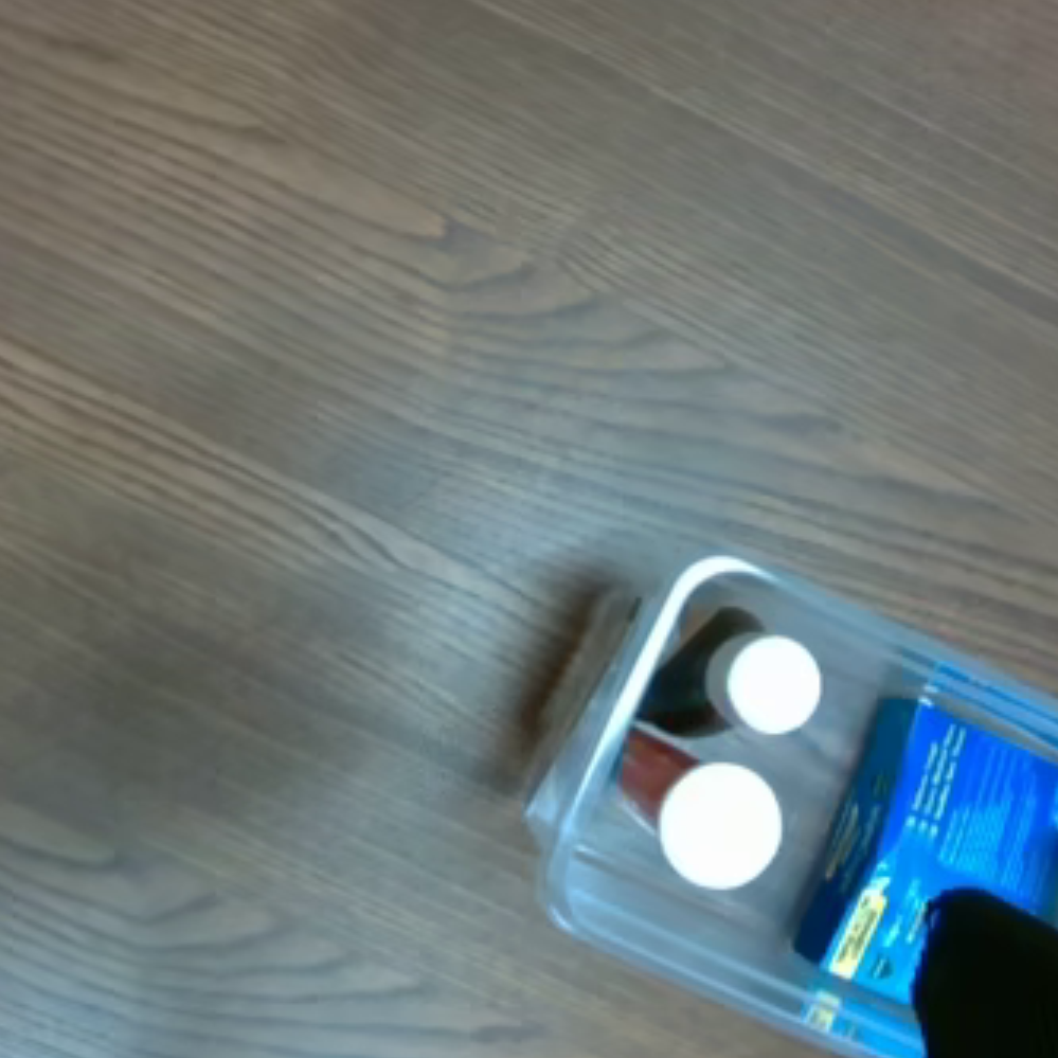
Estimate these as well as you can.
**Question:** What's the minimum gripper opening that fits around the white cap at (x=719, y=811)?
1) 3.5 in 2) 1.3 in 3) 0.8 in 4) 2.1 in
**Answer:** 2

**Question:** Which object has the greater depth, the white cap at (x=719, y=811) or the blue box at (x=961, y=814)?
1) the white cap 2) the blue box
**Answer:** 2

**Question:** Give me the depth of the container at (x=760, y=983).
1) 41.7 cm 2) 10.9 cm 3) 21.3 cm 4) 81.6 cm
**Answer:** 1

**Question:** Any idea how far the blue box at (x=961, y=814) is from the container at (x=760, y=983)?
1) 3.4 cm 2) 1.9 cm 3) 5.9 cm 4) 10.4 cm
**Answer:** 4

